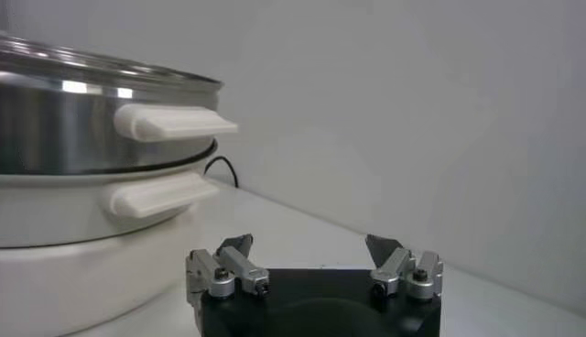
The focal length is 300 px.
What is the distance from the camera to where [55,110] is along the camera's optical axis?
186 mm

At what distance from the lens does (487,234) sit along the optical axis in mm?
460

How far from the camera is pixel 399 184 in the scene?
1.650 feet

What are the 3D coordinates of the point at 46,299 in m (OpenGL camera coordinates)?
(-0.186, -0.097, -0.221)

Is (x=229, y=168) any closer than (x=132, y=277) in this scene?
No

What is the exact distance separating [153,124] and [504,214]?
19.13 inches

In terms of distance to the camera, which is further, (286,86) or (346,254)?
(286,86)

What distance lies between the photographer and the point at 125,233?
0.248 metres

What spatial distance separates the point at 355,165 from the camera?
0.530 meters

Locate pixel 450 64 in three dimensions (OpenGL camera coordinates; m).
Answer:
(0.229, 0.157, -0.444)

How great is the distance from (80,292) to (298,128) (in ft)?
1.356

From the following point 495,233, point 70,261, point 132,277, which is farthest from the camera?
point 495,233

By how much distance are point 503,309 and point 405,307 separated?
374 mm

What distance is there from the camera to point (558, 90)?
1.296 feet

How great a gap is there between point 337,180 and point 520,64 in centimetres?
31.8

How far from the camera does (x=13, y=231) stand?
0.659ft

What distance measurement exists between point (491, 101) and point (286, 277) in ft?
1.389

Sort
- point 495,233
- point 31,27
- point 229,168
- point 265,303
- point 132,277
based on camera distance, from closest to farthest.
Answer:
1. point 265,303
2. point 132,277
3. point 495,233
4. point 229,168
5. point 31,27

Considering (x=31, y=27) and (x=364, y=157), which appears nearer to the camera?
(x=364, y=157)

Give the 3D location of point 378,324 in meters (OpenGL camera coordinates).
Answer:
(0.034, -0.065, -0.124)

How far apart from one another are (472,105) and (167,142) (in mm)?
420

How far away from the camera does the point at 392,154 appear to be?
0.500m

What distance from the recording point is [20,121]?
0.593 ft
